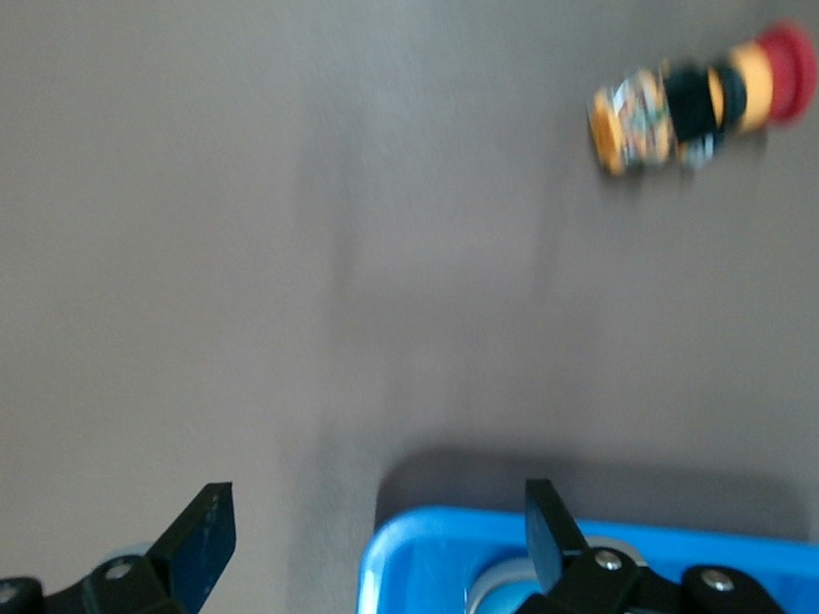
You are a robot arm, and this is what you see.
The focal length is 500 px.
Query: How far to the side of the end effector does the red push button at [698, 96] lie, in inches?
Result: right 4.9 inches
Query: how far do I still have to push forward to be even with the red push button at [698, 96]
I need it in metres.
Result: 0.045 metres
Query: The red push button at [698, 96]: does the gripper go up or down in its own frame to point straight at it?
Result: up
